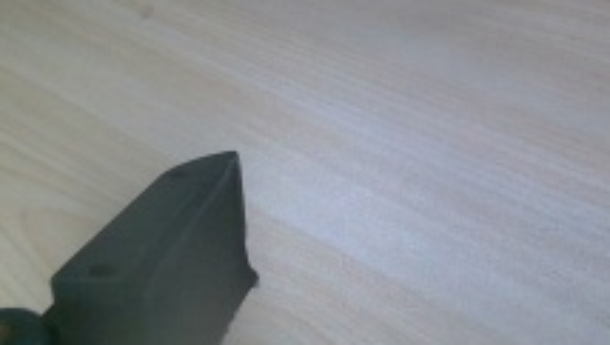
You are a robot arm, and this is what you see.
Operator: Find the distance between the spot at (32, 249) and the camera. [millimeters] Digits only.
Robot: 209
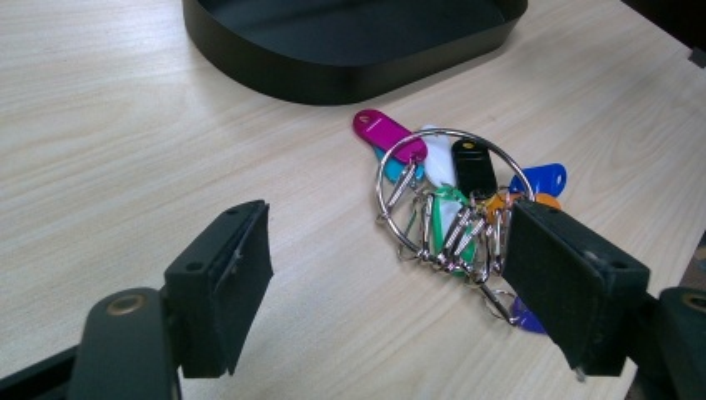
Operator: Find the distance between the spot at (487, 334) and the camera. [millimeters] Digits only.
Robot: 165
